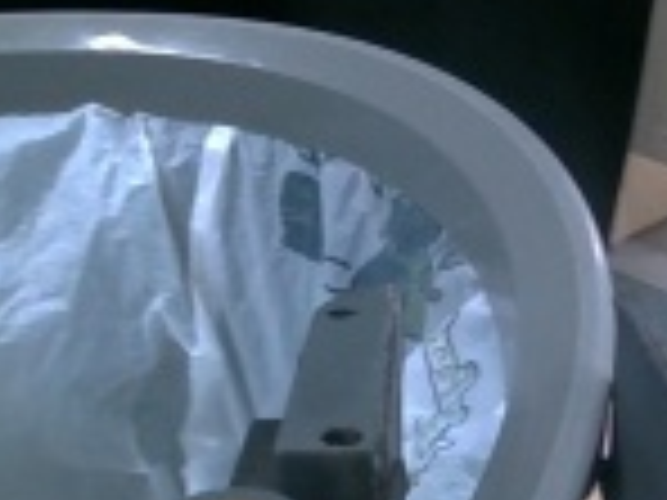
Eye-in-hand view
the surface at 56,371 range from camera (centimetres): 23.4
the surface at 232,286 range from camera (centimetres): 22.6
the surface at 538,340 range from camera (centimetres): 12.6
